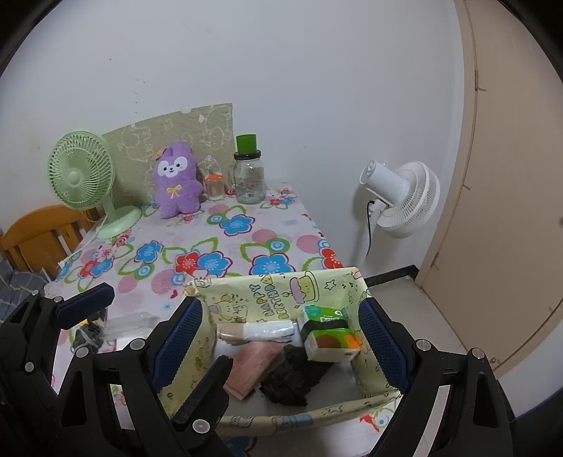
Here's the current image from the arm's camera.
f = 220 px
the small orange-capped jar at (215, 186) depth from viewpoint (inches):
24.0
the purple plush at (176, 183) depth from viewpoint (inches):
21.0
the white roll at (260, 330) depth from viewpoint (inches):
9.9
